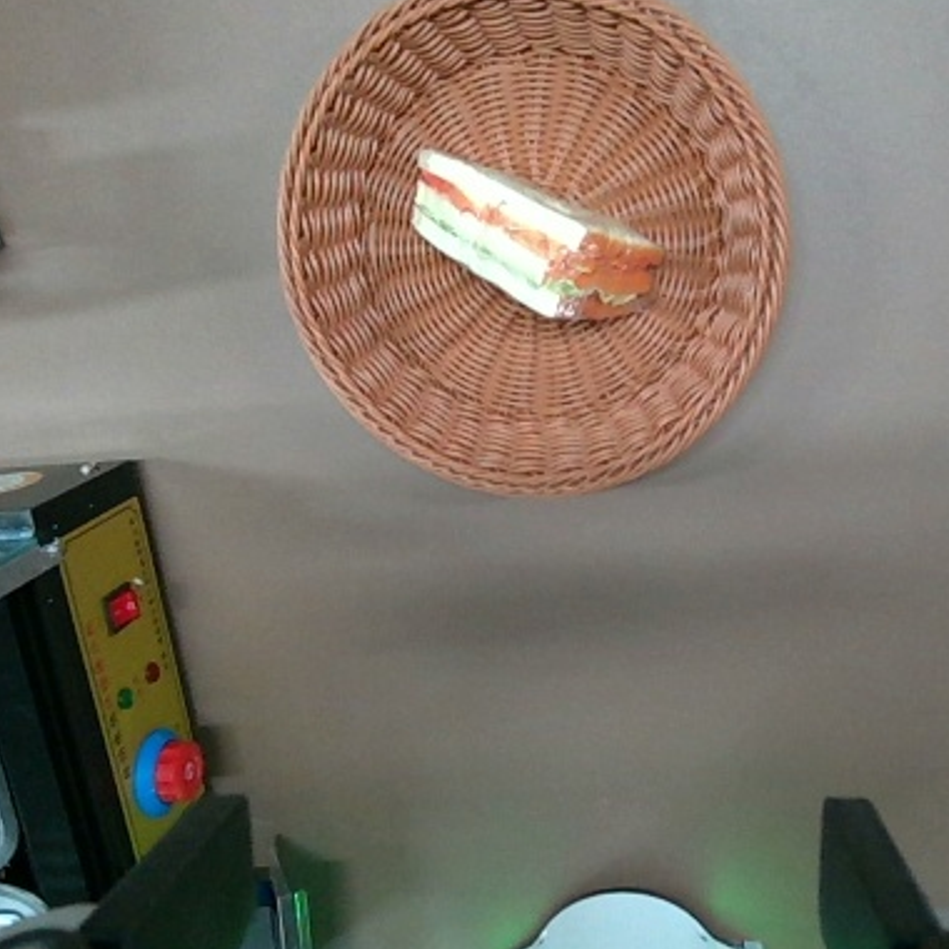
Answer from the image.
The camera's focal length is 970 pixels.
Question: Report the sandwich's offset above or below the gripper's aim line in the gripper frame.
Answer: up: 12.8 centimetres

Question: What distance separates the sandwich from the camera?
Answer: ~49.2 centimetres

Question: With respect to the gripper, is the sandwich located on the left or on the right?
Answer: left

